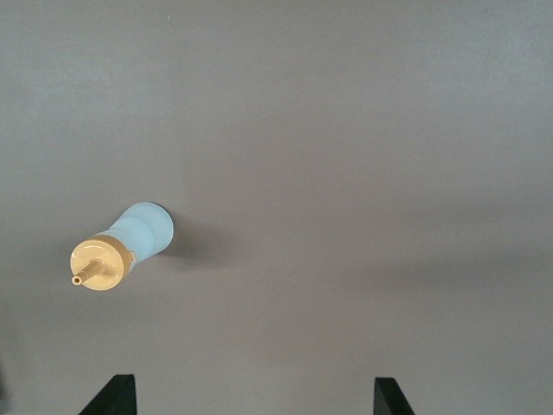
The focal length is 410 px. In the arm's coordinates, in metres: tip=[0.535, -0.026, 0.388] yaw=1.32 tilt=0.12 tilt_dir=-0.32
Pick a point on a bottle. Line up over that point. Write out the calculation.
Bottle: pixel (141, 233)
Where the gripper would land: (275, 215)
Gap right in the picture ~ -0.148 m
Gap up in the picture ~ -0.003 m
Picture right, in the arm's axes = (cos(yaw), sin(yaw)) = (cos(1.32), sin(1.32)) = (0.248, 0.969)
Picture up, in the arm's axes = (-sin(yaw), cos(yaw)) = (-0.969, 0.248)
Move = gap right * picture right + gap up * picture up = -0.148 * (0.248, 0.969) + (-0.003) * (-0.969, 0.248) = (-0.034, -0.144) m
New position = tip + move = (0.535, -0.026) + (-0.034, -0.144) = (0.501, -0.170) m
Length of the move = sqrt((-0.034)**2 + (-0.144)**2) = 0.148 m
Already lined up (within 0.02 m)? 0.148 >= 0.02, so no
